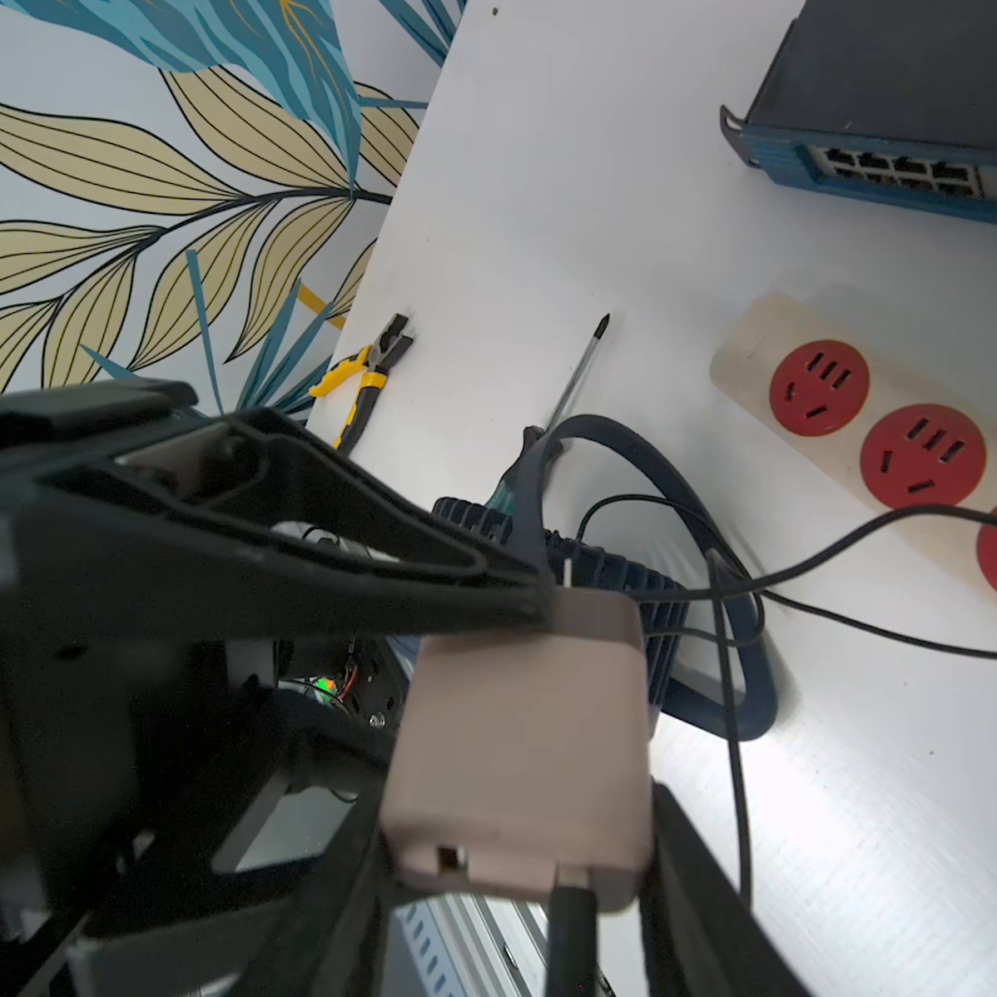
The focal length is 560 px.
Query: To push the pinkish-beige plug adapter toward the cream strip, should I put my hand on the right or left side of the pinkish-beige plug adapter, as seen from the camera?
Result: left
Query: If the photo were cut along a vertical line running between the cream strip and the pinkish-beige plug adapter, which piece would hold the cream strip, the right or left one?
Result: right
Query: If you ran a tape measure from the lens to each object, which of the cream strip or the pinkish-beige plug adapter would give the larger reading?
Result: the cream strip
Query: If the photo were flipped upside down, which of the pinkish-beige plug adapter or the cream strip would end up nearer the bottom edge?
Result: the cream strip
